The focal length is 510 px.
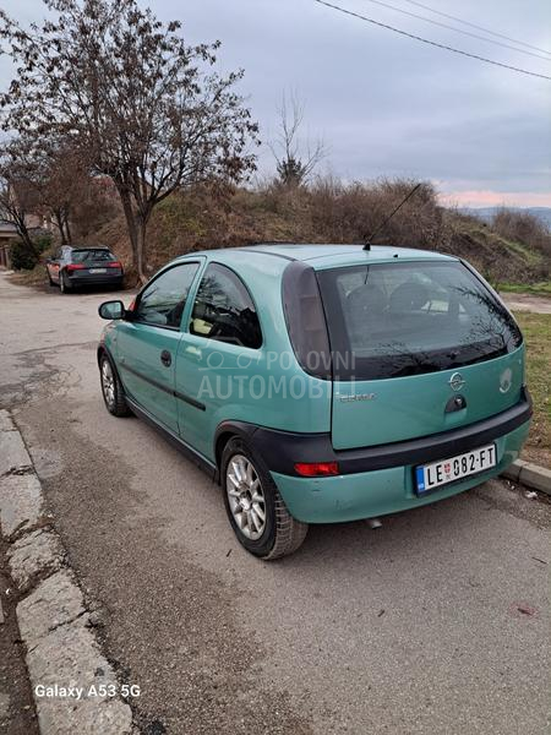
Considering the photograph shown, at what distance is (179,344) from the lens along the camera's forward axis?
339 cm

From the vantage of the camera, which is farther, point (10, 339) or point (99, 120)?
point (99, 120)

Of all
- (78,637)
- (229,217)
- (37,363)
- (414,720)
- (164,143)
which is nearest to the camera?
(414,720)

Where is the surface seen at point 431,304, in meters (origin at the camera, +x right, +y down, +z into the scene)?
(0.86, -0.35, 2.84)

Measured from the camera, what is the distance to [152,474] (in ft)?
12.8

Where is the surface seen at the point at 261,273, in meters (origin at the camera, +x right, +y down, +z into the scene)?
(-0.08, -0.51, 2.78)

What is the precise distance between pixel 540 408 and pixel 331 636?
331 centimetres

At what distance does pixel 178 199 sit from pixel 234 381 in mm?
22727

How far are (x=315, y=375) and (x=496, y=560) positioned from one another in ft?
4.84

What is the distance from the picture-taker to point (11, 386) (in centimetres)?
644

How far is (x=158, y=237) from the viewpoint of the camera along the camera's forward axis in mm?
22594

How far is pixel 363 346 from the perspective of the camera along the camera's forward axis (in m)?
2.45

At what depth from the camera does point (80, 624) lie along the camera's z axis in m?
2.36

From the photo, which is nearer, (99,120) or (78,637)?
(78,637)

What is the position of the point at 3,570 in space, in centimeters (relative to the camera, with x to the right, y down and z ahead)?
(-150, 112, 284)

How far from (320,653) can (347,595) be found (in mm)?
396

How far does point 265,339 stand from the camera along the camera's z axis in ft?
8.43

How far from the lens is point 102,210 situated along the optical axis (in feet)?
92.1

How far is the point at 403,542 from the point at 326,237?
21.7 m

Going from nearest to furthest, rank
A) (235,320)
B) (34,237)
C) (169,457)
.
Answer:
(235,320) < (169,457) < (34,237)

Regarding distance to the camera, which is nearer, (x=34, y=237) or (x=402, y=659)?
(x=402, y=659)

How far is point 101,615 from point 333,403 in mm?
1475

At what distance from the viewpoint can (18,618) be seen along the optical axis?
8.08 feet
